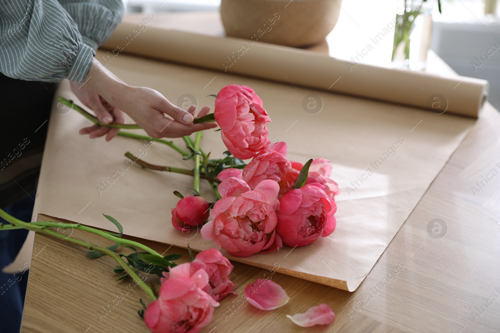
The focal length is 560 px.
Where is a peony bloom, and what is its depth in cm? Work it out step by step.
Pixel: (244, 218)
Edge pixels: (230, 254), (264, 180)
Span in the image = √((264 − 230)² + (254 − 180)²) = 81 px
Actual span ≈ 9.6 cm
Distance from the camera = focal length × actual span ÷ span in the image = 560 × 9.6 ÷ 81 = 66.4 cm
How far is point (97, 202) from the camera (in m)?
0.809
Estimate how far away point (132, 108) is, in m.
0.796
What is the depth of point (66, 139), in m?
0.950
